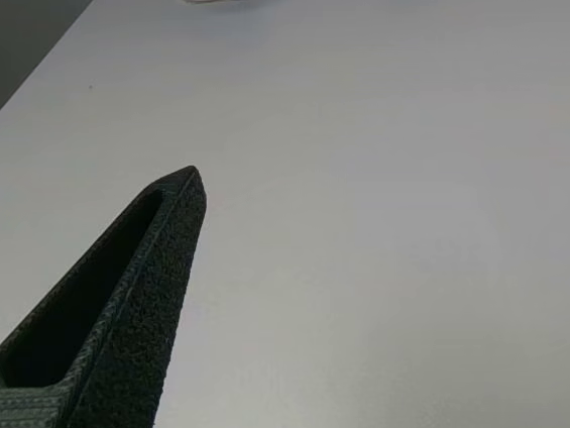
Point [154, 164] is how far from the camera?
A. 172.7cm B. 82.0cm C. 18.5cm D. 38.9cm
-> D. 38.9cm
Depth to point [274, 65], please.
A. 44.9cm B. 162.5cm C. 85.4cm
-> A. 44.9cm
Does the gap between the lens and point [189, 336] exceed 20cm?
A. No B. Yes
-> B. Yes
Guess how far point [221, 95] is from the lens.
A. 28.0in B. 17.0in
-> B. 17.0in
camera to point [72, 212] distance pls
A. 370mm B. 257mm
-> A. 370mm
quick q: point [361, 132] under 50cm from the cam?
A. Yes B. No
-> A. Yes
